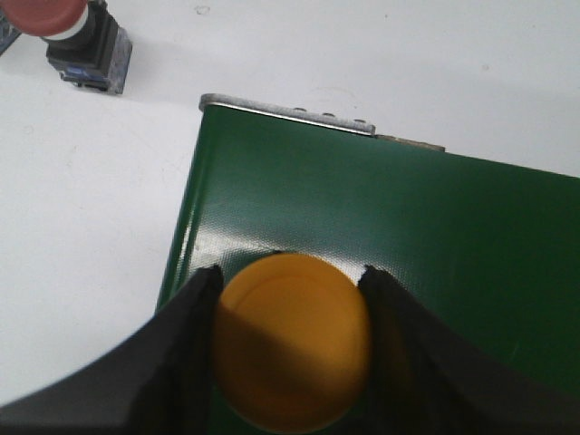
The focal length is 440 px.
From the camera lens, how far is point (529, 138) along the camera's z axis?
0.28 m

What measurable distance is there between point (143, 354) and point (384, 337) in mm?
54

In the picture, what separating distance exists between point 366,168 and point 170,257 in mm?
95

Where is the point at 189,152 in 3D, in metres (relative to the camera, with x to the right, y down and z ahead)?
(-0.061, -0.027, 0.268)

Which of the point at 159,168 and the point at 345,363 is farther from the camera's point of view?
the point at 159,168

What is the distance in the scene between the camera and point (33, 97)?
0.27 meters

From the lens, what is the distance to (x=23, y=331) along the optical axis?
9.81 inches

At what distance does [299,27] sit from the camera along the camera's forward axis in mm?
284

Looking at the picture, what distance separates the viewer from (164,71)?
27.6 centimetres

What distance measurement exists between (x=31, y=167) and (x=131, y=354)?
0.23m

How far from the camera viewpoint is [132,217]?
0.856 ft

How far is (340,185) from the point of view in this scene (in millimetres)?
198

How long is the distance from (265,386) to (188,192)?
0.11 m

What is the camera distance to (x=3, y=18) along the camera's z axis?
260 millimetres

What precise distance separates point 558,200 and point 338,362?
0.492 ft

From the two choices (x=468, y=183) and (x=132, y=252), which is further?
(x=132, y=252)

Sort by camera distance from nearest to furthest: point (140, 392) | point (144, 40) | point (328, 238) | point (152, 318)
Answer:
point (140, 392) < point (152, 318) < point (328, 238) < point (144, 40)

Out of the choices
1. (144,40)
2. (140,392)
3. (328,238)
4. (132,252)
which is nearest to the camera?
(140,392)

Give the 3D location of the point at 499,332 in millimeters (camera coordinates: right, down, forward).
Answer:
(89, 57, 190)

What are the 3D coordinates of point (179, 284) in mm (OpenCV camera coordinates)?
(-47, 37, 190)

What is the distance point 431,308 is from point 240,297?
0.372 feet

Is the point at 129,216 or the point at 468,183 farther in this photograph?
the point at 129,216

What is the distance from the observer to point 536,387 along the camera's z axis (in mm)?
69
